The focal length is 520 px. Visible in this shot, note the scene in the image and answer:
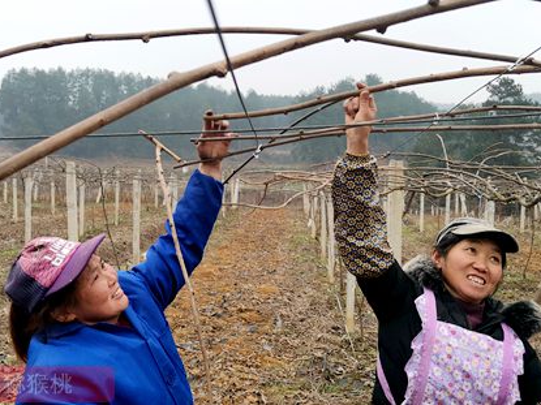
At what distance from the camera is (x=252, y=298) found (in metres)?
8.66

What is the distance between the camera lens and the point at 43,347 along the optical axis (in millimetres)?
1338

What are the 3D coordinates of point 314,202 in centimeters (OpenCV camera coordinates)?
(135, 0, 1592)

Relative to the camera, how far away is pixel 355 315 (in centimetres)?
757

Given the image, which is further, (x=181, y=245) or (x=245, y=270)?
(x=245, y=270)

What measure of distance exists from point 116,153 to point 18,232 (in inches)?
1446

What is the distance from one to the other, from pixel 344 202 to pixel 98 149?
5104cm

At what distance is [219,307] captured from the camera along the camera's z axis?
8040 mm

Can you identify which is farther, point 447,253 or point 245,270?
point 245,270

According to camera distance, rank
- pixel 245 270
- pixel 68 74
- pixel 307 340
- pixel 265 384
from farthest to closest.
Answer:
pixel 68 74 > pixel 245 270 > pixel 307 340 > pixel 265 384

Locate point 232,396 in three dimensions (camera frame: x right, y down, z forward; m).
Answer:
(-0.35, 1.80, 4.89)

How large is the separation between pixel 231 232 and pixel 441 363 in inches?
699

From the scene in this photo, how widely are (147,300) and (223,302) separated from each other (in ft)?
22.3

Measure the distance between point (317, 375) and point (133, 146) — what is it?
156 ft

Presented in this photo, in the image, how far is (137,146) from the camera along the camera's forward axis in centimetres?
5012

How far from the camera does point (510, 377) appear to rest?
1.58m

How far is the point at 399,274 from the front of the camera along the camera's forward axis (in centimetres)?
165

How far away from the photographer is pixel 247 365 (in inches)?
227

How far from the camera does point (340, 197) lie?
5.14 ft

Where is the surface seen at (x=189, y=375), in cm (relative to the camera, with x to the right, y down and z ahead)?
(-83, 179, 549)

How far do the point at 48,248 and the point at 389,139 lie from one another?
30555 mm

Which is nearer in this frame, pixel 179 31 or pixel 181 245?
pixel 179 31

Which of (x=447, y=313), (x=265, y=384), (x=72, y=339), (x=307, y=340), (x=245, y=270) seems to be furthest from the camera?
(x=245, y=270)
